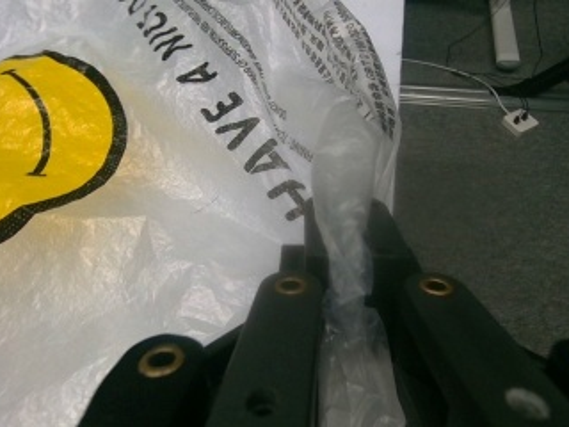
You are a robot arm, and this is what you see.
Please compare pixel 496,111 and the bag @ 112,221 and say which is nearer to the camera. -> Should be the bag @ 112,221.
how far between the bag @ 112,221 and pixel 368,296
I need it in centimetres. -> About 12.8 cm, straight-line.
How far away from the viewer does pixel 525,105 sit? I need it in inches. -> That's 43.2 in.
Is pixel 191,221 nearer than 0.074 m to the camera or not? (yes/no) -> no
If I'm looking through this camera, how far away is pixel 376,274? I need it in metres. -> Around 0.079 m.
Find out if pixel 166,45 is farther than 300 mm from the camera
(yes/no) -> no
